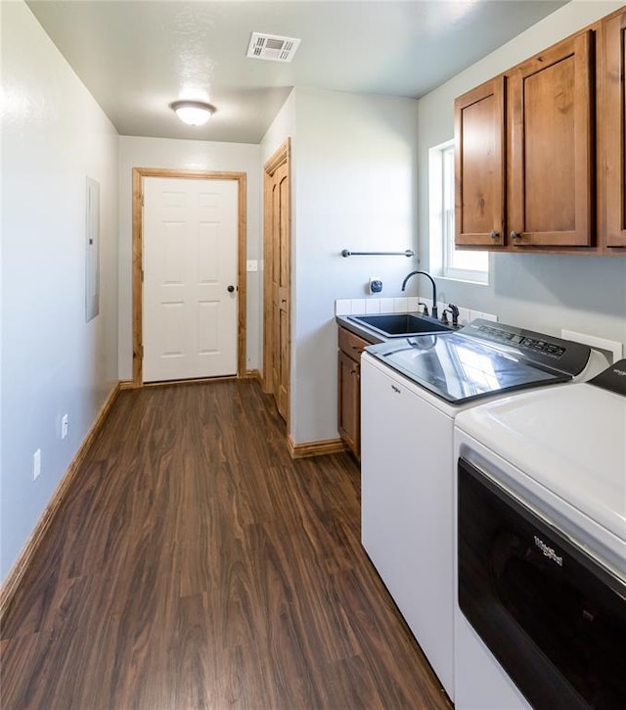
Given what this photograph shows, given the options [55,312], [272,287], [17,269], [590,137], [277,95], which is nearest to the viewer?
[590,137]

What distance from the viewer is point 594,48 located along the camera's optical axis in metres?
1.43

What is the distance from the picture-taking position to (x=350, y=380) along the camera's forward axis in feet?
9.50

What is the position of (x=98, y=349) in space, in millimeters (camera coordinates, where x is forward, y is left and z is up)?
(3586, 1656, 45)

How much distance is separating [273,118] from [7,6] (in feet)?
6.89

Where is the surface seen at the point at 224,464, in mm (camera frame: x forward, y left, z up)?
(3029, 577, -714)

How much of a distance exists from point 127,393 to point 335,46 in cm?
349

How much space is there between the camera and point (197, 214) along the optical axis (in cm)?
467

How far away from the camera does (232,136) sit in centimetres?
432

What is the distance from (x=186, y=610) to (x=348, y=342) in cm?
169

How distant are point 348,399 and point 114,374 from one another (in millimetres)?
2555

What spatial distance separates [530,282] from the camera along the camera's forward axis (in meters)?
2.18

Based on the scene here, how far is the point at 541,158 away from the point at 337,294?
1.63m

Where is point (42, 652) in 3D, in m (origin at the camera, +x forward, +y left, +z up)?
(1.57, 0.92, -1.01)

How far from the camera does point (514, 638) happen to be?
1044mm

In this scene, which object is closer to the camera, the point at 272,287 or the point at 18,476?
the point at 18,476

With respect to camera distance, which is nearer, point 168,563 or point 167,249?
point 168,563

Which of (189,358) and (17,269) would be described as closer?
(17,269)

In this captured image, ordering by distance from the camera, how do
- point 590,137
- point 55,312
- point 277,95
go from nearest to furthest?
point 590,137 → point 55,312 → point 277,95

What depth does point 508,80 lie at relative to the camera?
5.81ft

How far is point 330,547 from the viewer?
2.15 m

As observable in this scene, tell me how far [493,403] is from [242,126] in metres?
3.53

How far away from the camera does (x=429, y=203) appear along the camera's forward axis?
3.08 m
